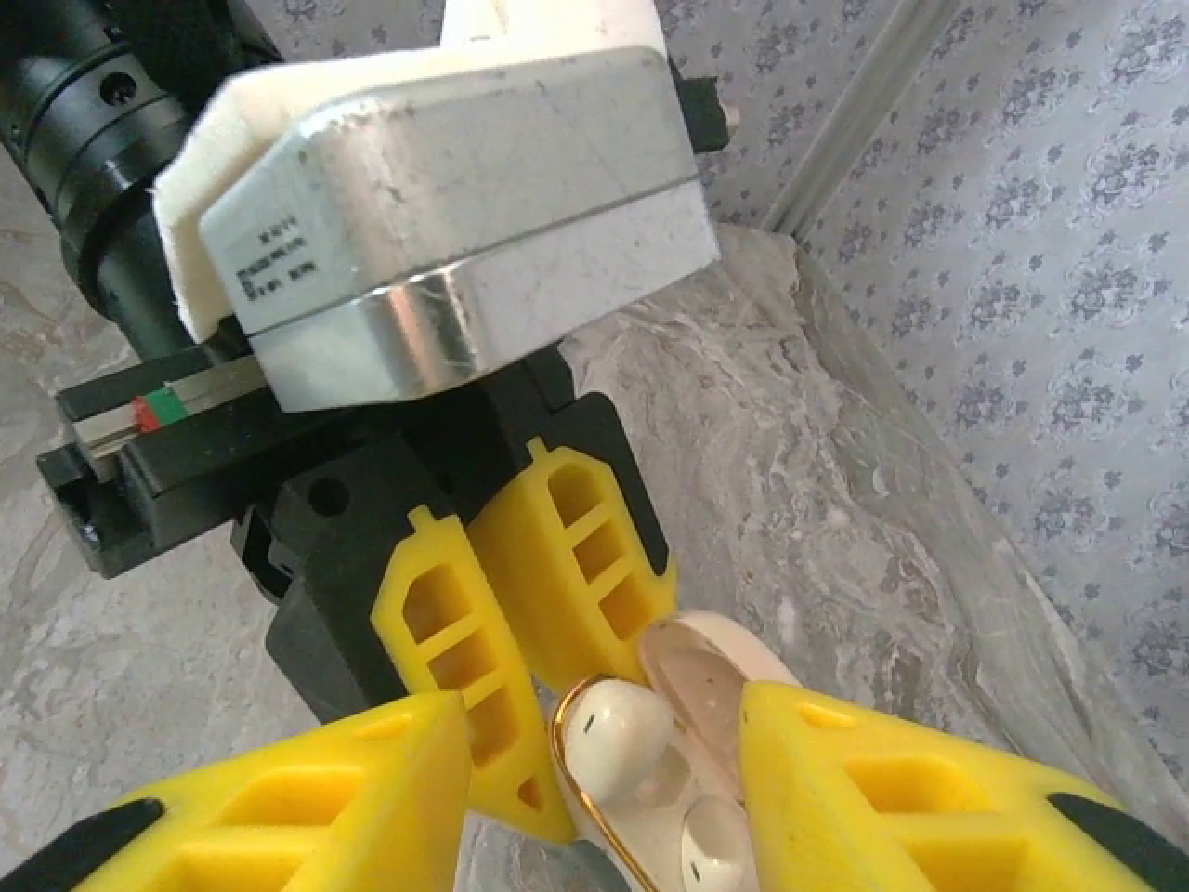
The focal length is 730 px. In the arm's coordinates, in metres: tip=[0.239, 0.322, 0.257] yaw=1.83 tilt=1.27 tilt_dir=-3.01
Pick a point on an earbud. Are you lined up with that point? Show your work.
Earbud: pixel (621, 723)
Where the gripper would land if it went straight down: (531, 797)
Gap right in the image ≈ 0.009 m
Gap up in the image ≈ 0.008 m
Image right, in the arm's axes = (cos(yaw), sin(yaw)) = (cos(1.83), sin(1.83)) = (-0.256, 0.967)
Image up, in the arm's axes = (-sin(yaw), cos(yaw)) = (-0.967, -0.256)
Move = gap right × image right + gap up × image up = 0.009 × (-0.256, 0.967) + 0.008 × (-0.967, -0.256) = (-0.010, 0.007) m
New position = tip + move = (0.239, 0.322) + (-0.010, 0.007) = (0.229, 0.329) m
Distance to move = √((-0.010)² + 0.007²) = 0.012 m
Lined up (within 0.02 m)? 0.012 < 0.02, so yes
